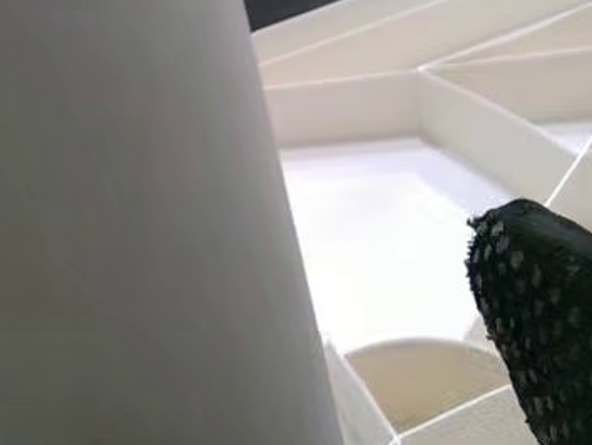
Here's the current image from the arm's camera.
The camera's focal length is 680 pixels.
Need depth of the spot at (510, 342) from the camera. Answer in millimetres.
Depth: 91 millimeters.
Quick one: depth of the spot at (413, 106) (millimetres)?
Its depth is about 315 millimeters.
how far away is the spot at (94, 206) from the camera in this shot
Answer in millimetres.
I'd say 51 millimeters.
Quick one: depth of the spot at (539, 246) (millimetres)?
I'd say 86 millimeters.
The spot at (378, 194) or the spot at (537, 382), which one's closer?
The spot at (537, 382), I think.
